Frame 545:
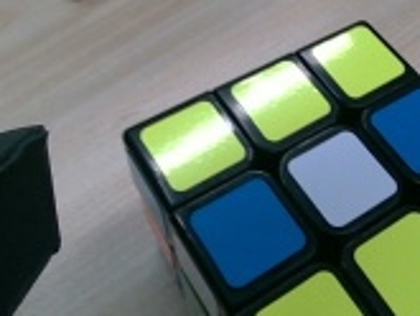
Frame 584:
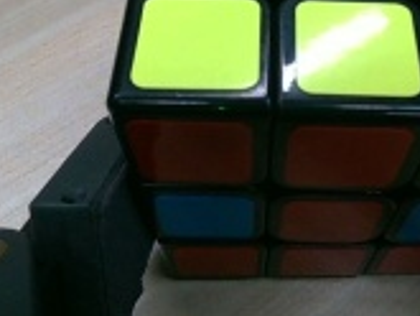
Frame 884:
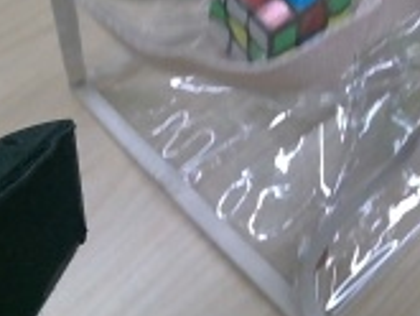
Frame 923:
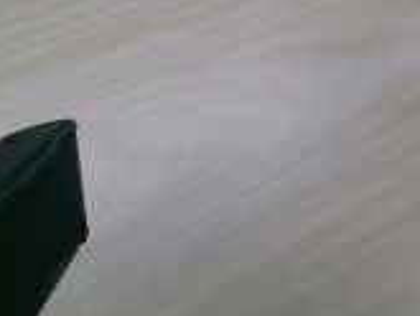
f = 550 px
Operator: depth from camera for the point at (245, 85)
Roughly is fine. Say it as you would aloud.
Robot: seventeen centimetres
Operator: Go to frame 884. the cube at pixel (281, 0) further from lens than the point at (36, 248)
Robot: yes
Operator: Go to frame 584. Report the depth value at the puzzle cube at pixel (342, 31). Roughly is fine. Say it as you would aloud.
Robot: six centimetres
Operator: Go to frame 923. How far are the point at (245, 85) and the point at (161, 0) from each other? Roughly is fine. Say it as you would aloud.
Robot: four centimetres
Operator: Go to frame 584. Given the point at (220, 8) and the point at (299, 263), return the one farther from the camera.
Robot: the point at (299, 263)
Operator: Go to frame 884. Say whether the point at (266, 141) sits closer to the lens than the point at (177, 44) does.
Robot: yes
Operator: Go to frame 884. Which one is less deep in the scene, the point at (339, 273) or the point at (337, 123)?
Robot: the point at (339, 273)
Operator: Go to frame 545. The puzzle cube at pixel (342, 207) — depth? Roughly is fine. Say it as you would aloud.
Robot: nine centimetres
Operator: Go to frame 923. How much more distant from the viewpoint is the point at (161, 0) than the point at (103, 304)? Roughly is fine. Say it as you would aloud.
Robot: four centimetres
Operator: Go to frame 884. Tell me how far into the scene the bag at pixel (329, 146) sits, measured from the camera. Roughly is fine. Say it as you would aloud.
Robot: twenty-nine centimetres
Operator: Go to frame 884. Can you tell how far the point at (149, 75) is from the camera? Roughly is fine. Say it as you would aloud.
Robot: thirty-three centimetres
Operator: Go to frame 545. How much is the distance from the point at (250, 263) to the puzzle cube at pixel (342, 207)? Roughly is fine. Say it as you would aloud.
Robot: two centimetres
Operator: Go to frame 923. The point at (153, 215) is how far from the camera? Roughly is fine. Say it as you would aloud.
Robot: sixteen centimetres
